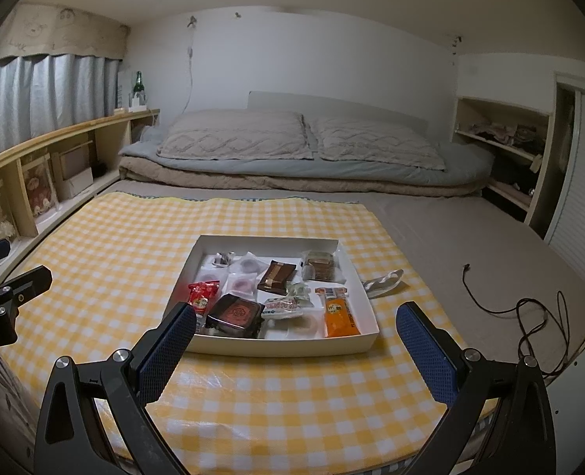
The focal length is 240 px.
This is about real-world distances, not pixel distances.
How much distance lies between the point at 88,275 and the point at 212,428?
1.383 feet

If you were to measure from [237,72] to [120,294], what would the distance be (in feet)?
4.191

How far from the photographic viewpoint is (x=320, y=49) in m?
1.076

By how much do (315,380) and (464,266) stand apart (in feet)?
1.785

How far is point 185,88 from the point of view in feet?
3.660

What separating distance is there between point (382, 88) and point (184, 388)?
63.66 inches

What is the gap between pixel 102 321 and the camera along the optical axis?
304mm

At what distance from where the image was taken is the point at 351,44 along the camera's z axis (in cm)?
106.2

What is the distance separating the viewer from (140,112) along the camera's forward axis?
3.151ft

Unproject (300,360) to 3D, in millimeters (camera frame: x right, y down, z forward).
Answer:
(11, 174, 312)

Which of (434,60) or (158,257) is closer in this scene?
(158,257)

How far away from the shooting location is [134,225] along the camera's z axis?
58.7 centimetres

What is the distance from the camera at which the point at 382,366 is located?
0.304m

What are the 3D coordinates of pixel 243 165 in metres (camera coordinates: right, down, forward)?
(-0.199, -0.291, 0.945)

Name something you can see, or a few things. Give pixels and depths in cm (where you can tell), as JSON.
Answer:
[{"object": "brown bar", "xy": [278, 277], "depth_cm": 46.0}, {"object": "yellow checked cloth", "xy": [104, 243], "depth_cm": 49.2}, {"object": "dark square packet", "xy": [235, 314], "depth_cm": 34.4}, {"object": "red packet", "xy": [200, 294], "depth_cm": 37.7}, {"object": "orange packet", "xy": [339, 316], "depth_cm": 36.0}, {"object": "black cable", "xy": [521, 320]}]

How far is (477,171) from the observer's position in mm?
1001

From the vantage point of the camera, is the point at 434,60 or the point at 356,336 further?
the point at 434,60

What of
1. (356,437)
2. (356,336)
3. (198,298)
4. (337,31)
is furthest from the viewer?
(337,31)
